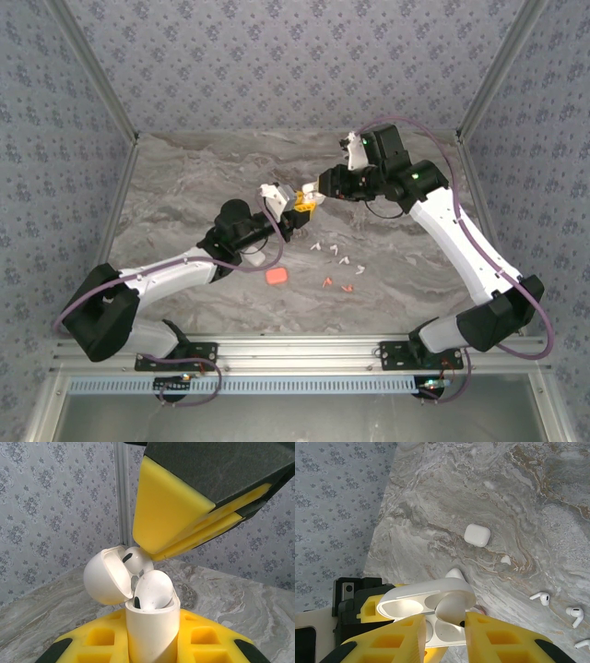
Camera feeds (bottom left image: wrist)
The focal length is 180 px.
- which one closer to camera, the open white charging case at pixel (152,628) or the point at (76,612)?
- The open white charging case at pixel (152,628).
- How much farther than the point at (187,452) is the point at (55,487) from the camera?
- 471 mm.
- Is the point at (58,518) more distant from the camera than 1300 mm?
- No.
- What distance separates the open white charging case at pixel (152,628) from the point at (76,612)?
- 445 mm.
